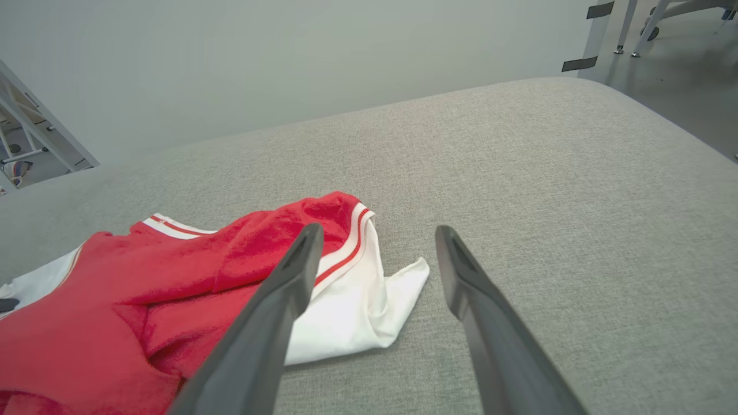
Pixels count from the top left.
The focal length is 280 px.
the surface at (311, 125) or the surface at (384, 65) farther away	The surface at (384, 65)
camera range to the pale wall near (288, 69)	0.557 m
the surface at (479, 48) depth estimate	0.531 m
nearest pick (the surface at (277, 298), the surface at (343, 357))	The surface at (277, 298)
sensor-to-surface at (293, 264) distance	0.085 m
